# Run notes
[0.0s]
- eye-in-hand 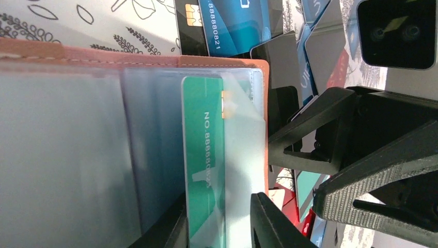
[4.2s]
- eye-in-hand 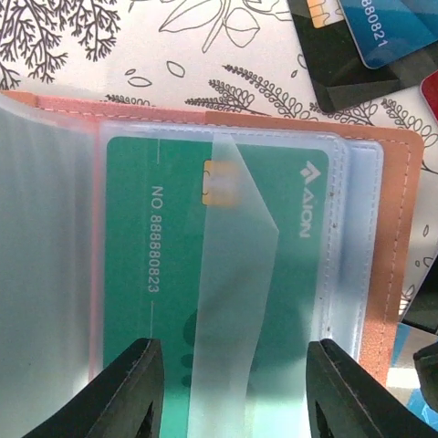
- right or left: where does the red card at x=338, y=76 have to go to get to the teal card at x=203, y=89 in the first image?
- left
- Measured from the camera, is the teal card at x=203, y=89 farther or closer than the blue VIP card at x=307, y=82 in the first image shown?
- closer
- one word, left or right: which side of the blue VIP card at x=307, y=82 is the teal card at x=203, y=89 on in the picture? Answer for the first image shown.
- left
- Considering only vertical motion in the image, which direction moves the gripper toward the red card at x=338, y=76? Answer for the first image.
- up
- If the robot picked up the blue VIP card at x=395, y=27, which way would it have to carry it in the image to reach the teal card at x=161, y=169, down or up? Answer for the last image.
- down
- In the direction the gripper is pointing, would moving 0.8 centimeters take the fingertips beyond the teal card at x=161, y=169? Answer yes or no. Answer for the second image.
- no
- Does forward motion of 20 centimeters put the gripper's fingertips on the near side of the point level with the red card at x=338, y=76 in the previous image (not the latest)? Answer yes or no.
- no
